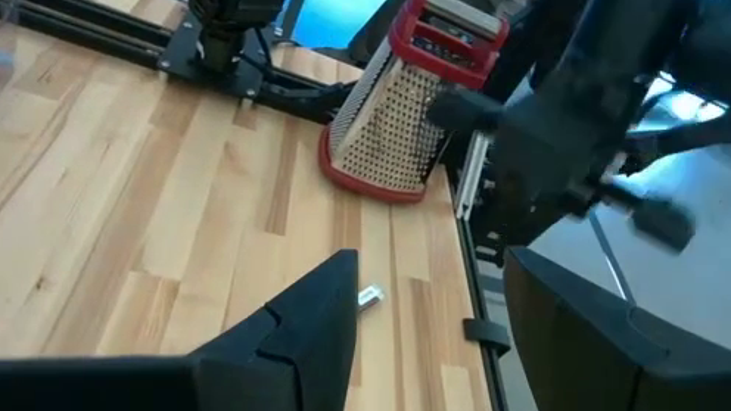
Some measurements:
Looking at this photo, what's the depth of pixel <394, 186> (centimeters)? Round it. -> 62 centimeters
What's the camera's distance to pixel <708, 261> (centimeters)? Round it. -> 265 centimeters
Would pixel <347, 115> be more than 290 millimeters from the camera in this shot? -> Yes
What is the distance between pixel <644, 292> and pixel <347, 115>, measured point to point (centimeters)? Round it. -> 219 centimeters
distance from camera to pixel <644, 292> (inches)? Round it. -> 87 inches
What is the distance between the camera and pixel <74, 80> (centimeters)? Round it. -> 55 centimeters
